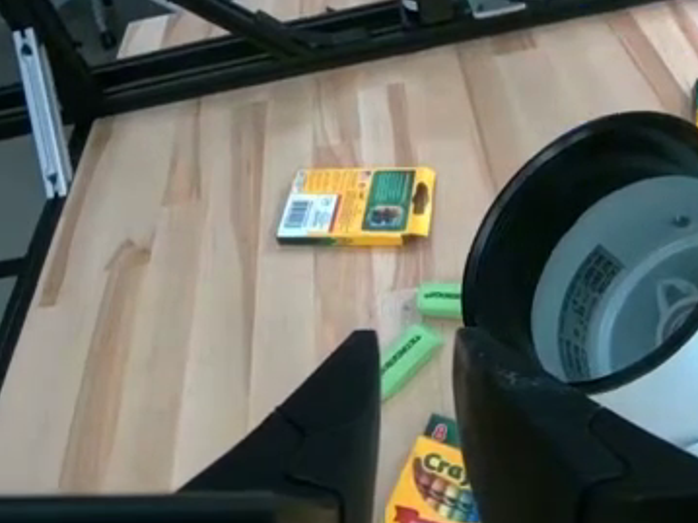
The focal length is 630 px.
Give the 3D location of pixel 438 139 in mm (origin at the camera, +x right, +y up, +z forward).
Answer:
(73, 100, 516)

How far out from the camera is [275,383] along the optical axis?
1.326 feet

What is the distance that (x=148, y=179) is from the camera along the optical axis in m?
0.56

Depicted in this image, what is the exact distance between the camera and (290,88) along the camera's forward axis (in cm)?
60.4

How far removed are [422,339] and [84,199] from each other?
0.34 meters

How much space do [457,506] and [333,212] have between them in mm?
231

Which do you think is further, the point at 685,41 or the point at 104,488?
the point at 685,41

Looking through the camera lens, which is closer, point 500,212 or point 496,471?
point 496,471

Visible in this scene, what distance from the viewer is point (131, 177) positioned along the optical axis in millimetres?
569

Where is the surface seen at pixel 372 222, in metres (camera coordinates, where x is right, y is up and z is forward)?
(0.017, 0.028, 0.461)

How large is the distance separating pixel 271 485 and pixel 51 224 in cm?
55.3

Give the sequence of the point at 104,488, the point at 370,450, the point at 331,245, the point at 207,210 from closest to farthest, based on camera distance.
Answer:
the point at 370,450
the point at 104,488
the point at 331,245
the point at 207,210

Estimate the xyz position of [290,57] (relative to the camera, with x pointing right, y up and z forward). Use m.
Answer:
(-0.056, 0.195, 0.604)

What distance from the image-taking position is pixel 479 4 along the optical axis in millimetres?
581

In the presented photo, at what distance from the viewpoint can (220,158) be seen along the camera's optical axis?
0.56 m

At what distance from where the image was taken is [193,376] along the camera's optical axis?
0.42 meters

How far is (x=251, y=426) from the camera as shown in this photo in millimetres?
389

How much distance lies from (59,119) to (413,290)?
38.2 centimetres

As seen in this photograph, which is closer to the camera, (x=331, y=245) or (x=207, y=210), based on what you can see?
(x=331, y=245)

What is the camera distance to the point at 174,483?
14.87 inches

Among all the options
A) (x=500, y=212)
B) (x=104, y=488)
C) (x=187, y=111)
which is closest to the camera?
(x=500, y=212)

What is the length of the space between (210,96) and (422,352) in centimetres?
36.9

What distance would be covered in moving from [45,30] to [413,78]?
33.3 cm
